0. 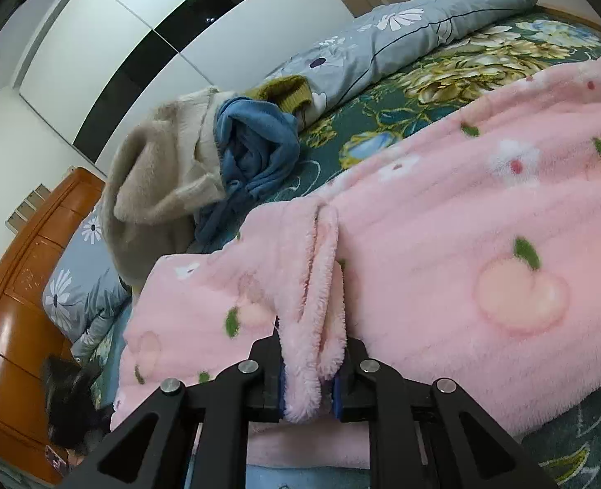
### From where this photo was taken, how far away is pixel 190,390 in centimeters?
6.6

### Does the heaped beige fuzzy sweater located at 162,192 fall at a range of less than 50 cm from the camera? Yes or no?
yes

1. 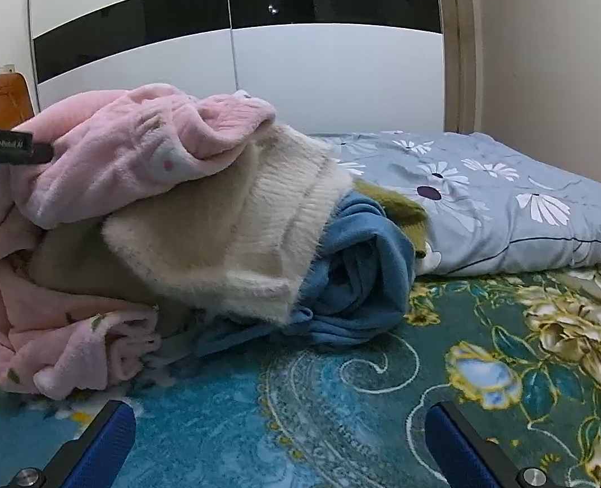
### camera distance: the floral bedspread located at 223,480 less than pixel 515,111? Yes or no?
yes

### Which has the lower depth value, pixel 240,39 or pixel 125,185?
pixel 125,185

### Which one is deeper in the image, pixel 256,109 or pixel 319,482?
pixel 256,109

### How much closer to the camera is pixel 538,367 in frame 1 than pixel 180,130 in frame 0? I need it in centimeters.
5.8

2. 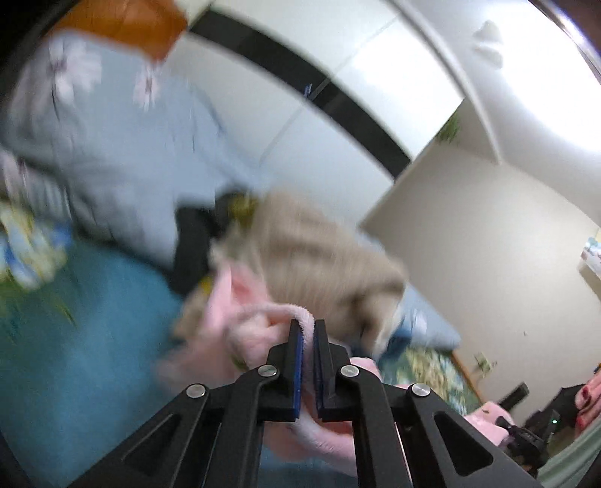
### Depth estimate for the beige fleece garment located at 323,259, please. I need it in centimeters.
34.3

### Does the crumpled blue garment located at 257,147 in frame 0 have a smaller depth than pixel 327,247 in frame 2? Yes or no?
yes

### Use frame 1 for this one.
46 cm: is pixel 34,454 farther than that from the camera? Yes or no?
no

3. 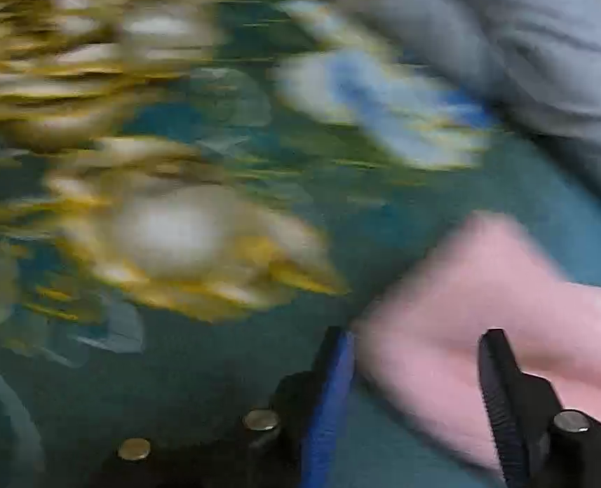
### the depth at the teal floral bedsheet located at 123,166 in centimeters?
18.2

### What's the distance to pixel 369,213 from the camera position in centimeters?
21.8

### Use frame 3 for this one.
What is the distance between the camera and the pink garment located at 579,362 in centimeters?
16.6

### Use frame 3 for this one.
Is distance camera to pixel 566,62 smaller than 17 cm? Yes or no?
no

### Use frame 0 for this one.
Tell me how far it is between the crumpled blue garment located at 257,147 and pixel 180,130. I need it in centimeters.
13.2

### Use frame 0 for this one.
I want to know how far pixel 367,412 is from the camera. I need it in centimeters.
6.2

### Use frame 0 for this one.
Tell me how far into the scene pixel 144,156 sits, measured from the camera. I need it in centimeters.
28.6

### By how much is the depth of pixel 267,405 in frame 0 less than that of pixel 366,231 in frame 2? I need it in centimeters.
349.8

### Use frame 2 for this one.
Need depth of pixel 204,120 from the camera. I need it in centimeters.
81.6

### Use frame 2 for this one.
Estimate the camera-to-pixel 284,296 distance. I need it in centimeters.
31.7

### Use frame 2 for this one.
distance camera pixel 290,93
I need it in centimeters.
125.2

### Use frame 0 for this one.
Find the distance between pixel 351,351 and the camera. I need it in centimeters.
8.6

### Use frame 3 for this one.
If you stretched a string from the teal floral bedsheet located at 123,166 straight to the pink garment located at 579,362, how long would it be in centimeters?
22.8

